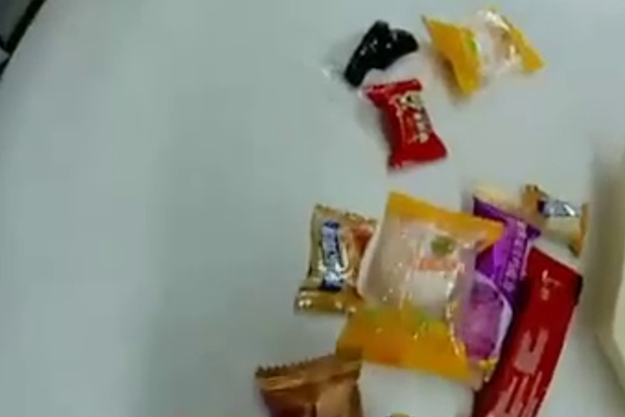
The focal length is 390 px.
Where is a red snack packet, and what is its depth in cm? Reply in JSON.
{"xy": [408, 128], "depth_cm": 17.4}
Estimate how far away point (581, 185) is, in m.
0.184
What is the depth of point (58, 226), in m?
0.164
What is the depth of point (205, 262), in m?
0.163
